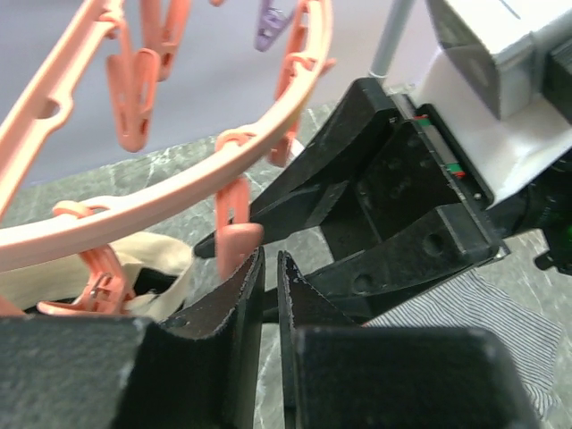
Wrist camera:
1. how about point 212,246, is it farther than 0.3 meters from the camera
No
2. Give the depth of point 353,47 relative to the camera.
0.73 meters
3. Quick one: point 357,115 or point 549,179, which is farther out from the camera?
Point 549,179
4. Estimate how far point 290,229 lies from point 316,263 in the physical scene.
0.37 meters
